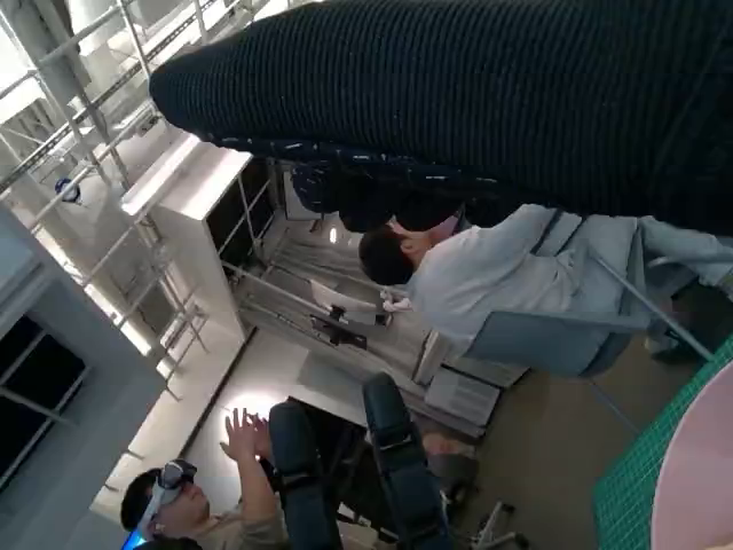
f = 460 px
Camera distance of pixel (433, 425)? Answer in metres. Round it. 3.89 m.
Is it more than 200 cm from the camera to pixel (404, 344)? Yep.
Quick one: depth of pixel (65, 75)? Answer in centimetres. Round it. 233 cm.
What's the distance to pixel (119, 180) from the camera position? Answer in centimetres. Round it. 274 cm.
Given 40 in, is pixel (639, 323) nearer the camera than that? Nope.
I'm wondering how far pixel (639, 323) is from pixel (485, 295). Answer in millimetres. 403 mm.
